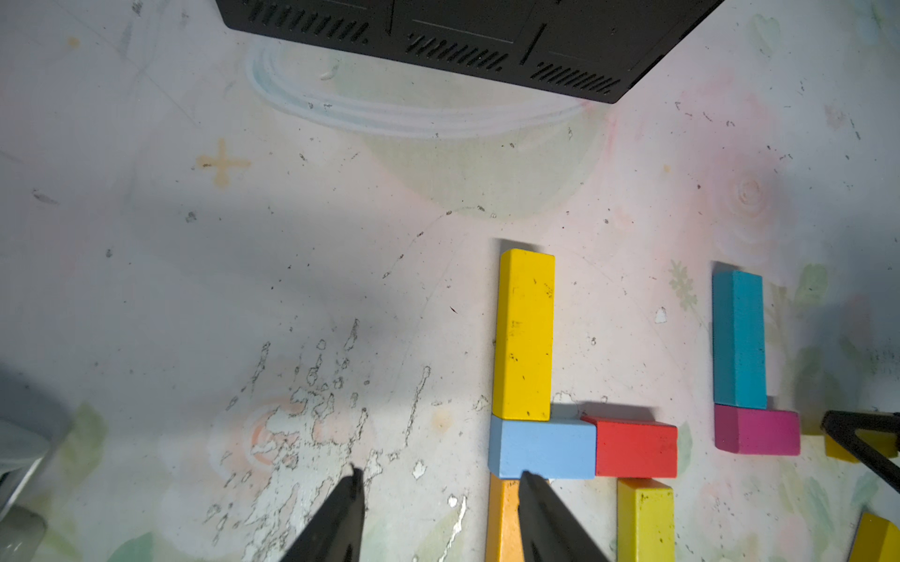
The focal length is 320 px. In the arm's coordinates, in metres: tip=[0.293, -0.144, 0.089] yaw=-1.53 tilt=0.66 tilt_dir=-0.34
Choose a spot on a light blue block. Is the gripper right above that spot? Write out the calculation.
Light blue block: pixel (551, 449)
Where the gripper would land: (402, 413)
Offset right in the picture ~ 0.081 m
Offset up in the picture ~ -0.019 m
Picture right, in the arm's axes = (cos(yaw), sin(yaw)) = (cos(-1.53), sin(-1.53)) = (0.041, -0.999)
Picture up, in the arm's axes = (-sin(yaw), cos(yaw)) = (0.999, 0.041)
Move = offset right * picture right + offset up * picture up = 0.081 * (0.041, -0.999) + (-0.019) * (0.999, 0.041) = (-0.016, -0.082) m
Goal = tip + move = (0.293, -0.144) + (-0.016, -0.082) = (0.277, -0.226) m
Length of the move = sqrt((-0.016)**2 + (-0.082)**2) = 0.084 m
Lined up (within 0.02 m)? 0.084 >= 0.02, so no
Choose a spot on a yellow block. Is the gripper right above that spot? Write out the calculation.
Yellow block: pixel (523, 359)
Where the gripper would land: (402, 413)
Offset right in the picture ~ 0.065 m
Offset up in the picture ~ 0.026 m
Picture right, in the arm's axes = (cos(yaw), sin(yaw)) = (cos(-1.53), sin(-1.53)) = (0.041, -0.999)
Picture up, in the arm's axes = (-sin(yaw), cos(yaw)) = (0.999, 0.041)
Move = offset right * picture right + offset up * picture up = 0.065 * (0.041, -0.999) + 0.026 * (0.999, 0.041) = (0.029, -0.064) m
Goal = tip + move = (0.293, -0.144) + (0.029, -0.064) = (0.322, -0.208) m
Length of the move = sqrt(0.029**2 + (-0.064)**2) = 0.070 m
Lined up (within 0.02 m)? 0.070 >= 0.02, so no
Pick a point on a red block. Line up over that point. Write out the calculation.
Red block: pixel (635, 446)
Where the gripper would land: (402, 413)
Offset right in the picture ~ 0.139 m
Offset up in the picture ~ -0.022 m
Picture right, in the arm's axes = (cos(yaw), sin(yaw)) = (cos(-1.53), sin(-1.53)) = (0.041, -0.999)
Picture up, in the arm's axes = (-sin(yaw), cos(yaw)) = (0.999, 0.041)
Move = offset right * picture right + offset up * picture up = 0.139 * (0.041, -0.999) + (-0.022) * (0.999, 0.041) = (-0.016, -0.140) m
Goal = tip + move = (0.293, -0.144) + (-0.016, -0.140) = (0.277, -0.284) m
Length of the move = sqrt((-0.016)**2 + (-0.140)**2) = 0.141 m
Lined up to begin with (within 0.02 m)? 0.141 >= 0.02, so no
